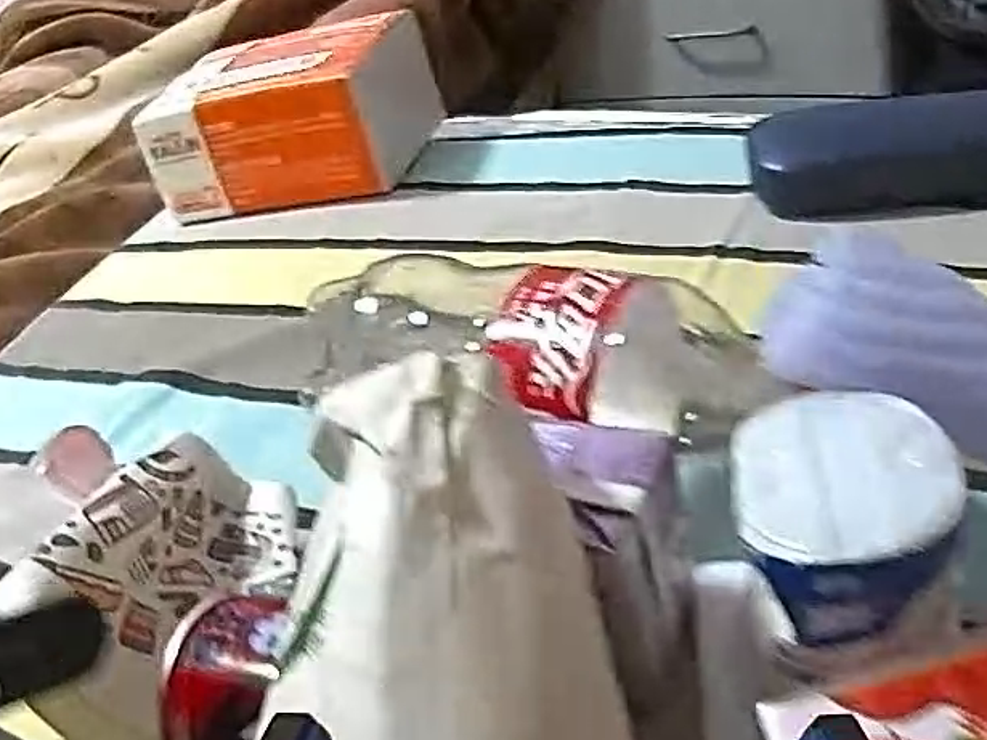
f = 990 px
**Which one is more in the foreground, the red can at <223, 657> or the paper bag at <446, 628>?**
paper bag

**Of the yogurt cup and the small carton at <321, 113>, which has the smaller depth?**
yogurt cup

